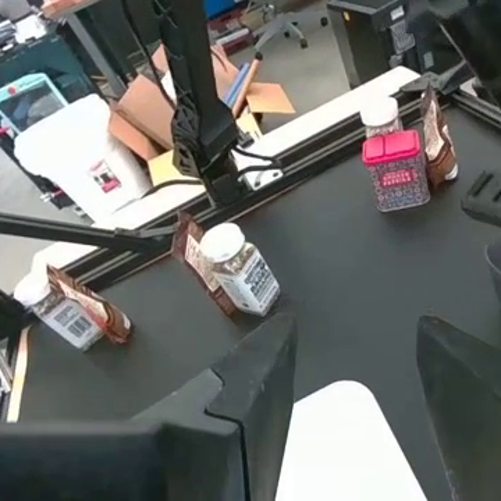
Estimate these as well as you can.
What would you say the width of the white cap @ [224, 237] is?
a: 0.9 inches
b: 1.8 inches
b
